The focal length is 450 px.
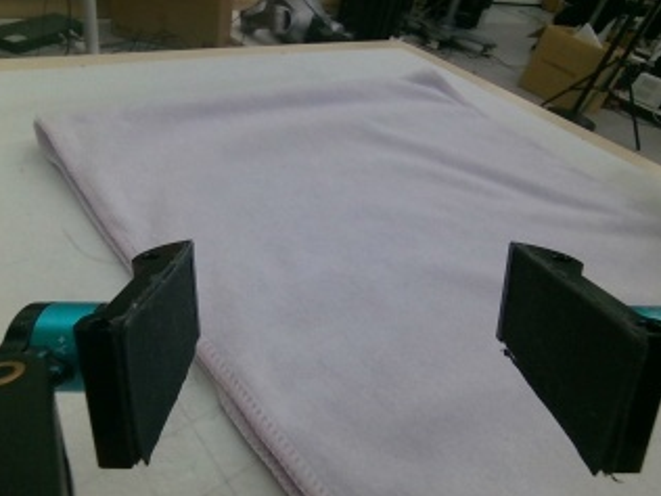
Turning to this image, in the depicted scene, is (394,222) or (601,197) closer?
(394,222)

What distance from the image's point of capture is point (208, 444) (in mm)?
147

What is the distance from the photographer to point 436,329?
0.704ft

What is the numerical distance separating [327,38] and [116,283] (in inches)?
95.34

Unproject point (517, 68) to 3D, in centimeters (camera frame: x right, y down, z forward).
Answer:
(126.7, -122.3, 313.9)

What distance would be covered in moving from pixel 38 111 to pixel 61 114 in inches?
1.11

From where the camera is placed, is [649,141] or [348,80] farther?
[649,141]

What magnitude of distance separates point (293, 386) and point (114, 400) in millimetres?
114

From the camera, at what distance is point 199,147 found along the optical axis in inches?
11.48

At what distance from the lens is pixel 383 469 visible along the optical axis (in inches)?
6.13

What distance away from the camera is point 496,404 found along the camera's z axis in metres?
0.189

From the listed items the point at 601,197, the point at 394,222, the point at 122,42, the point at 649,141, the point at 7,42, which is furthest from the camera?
the point at 649,141

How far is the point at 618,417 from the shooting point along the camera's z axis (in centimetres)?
7.0

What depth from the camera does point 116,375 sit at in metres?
0.063

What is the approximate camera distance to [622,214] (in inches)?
14.37

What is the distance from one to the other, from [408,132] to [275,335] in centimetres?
25.8

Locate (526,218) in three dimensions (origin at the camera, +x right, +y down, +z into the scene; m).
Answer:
(0.135, -0.020, 0.321)

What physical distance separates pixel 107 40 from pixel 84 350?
2.292 metres

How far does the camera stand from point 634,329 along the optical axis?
0.226 feet

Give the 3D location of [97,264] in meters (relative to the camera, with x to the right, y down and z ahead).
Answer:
(-0.104, 0.007, 0.195)

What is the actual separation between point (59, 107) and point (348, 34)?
7.800 feet

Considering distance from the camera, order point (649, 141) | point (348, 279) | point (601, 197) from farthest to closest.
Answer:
1. point (649, 141)
2. point (601, 197)
3. point (348, 279)

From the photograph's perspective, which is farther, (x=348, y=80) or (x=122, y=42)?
(x=122, y=42)
